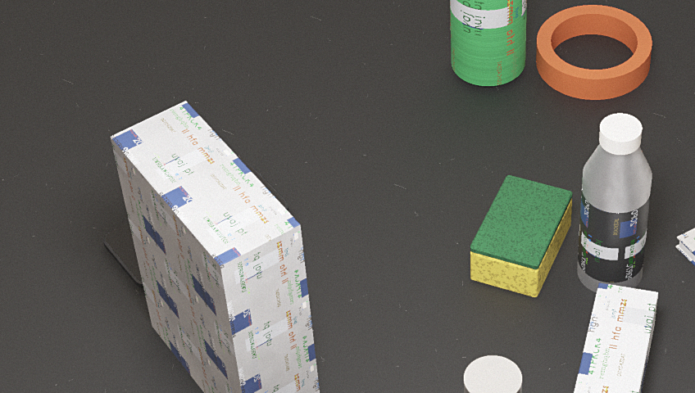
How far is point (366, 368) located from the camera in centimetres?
127.0

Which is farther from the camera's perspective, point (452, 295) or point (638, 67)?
point (638, 67)

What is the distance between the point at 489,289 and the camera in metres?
1.318

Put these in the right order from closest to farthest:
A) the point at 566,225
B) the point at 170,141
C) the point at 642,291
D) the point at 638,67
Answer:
the point at 170,141
the point at 642,291
the point at 566,225
the point at 638,67

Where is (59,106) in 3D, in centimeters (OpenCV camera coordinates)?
(-25.7, -8.1, 149.9)

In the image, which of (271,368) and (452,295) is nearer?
(271,368)

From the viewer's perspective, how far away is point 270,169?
56.14 inches

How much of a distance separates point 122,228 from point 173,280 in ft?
0.650

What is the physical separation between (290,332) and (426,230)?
24.2cm

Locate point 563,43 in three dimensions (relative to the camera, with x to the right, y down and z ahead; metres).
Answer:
(0.195, -0.138, 1.517)

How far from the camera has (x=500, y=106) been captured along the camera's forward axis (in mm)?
1464

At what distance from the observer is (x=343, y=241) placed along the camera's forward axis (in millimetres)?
1363

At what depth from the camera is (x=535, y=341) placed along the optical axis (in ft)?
4.194

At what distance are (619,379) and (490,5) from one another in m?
0.368

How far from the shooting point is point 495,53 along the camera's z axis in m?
1.449

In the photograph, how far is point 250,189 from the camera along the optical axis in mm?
1119

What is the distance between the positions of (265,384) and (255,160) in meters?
0.306
